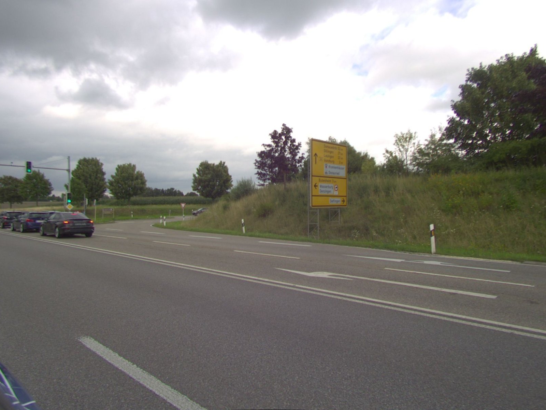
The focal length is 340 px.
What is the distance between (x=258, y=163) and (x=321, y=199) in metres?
34.6

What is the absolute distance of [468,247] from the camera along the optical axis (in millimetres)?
14186

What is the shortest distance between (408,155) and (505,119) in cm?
783

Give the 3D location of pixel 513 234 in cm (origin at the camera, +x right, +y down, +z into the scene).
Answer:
(1005, 119, 1427)

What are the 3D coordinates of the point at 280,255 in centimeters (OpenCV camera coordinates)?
(27, 169, 1182)

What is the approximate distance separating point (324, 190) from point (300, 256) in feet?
31.0

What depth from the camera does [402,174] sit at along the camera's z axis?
2930 cm

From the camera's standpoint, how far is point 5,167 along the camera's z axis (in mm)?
35164

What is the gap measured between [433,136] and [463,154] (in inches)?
103

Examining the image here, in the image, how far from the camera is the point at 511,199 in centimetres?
1592

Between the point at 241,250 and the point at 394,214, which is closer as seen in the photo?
the point at 241,250

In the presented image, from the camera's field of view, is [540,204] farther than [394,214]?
No

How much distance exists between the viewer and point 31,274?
25.7 ft

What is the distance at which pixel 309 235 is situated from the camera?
72.5ft

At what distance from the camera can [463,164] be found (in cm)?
2438

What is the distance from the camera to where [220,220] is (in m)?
32.1

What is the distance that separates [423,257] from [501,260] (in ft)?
7.50

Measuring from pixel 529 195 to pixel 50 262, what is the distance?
1992cm

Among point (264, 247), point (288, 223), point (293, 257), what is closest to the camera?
point (293, 257)

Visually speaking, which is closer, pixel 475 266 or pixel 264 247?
pixel 475 266

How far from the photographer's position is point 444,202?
60.7ft

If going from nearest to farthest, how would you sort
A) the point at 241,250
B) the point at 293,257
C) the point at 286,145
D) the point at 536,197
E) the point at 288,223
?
1. the point at 293,257
2. the point at 241,250
3. the point at 536,197
4. the point at 288,223
5. the point at 286,145

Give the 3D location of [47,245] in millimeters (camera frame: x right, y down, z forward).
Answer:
(-9985, 1749, 15032)
